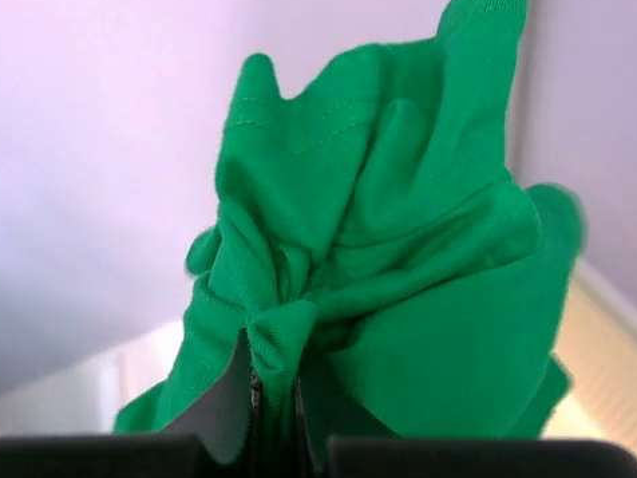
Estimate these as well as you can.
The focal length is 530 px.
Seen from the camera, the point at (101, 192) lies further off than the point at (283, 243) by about 41.0 cm.
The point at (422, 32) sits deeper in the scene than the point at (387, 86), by 39.8 cm.
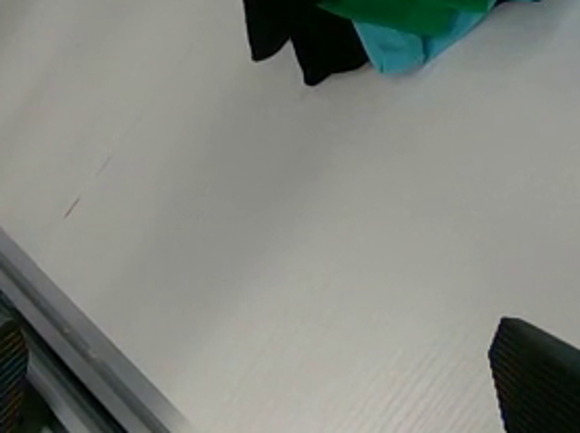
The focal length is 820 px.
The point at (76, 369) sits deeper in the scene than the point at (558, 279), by 10.8 cm.
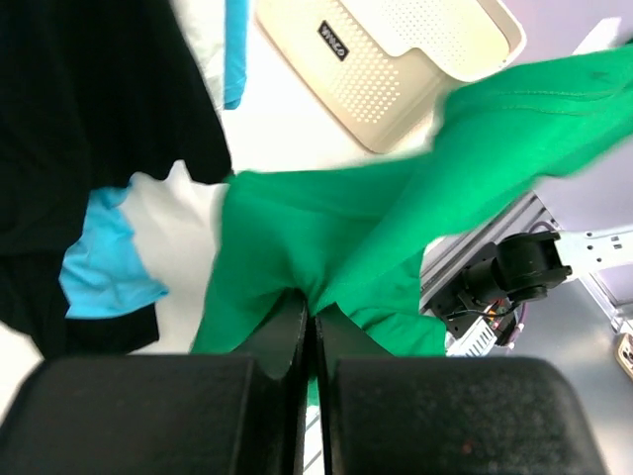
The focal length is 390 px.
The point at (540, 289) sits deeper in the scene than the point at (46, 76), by 25.1 cm.
